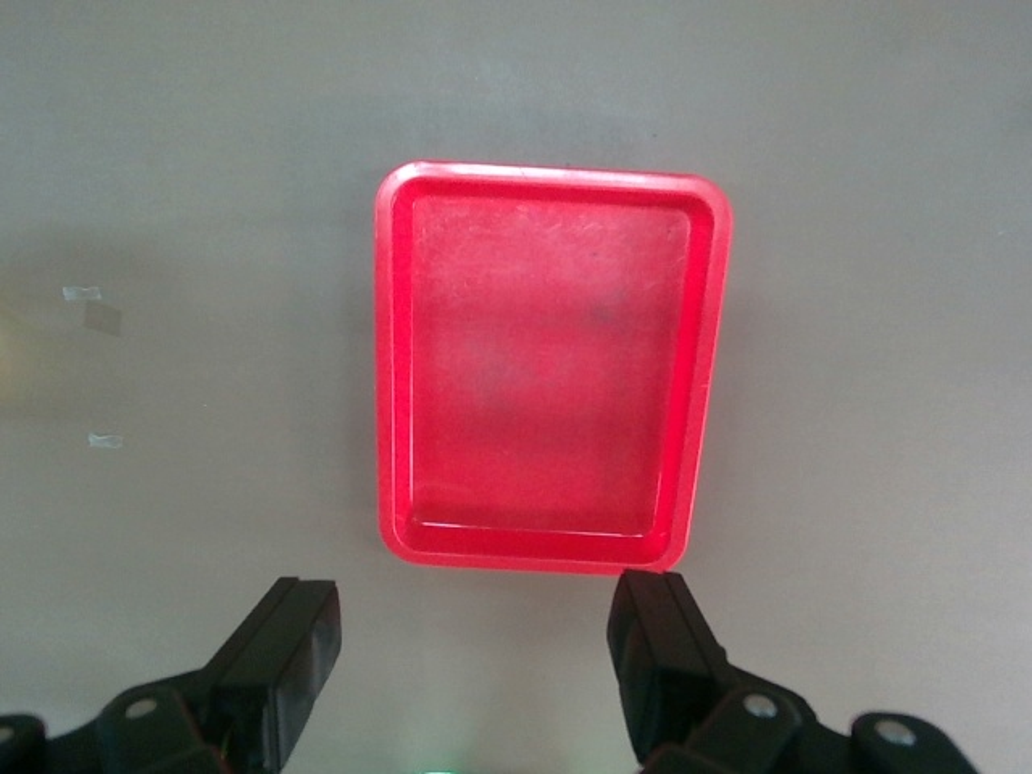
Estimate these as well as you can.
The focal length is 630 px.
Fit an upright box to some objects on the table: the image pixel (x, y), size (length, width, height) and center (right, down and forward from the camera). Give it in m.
red plastic tray: [547, 337]; [0.329, 0.262, 0.027]; [0.022, -0.004, 0.510] m

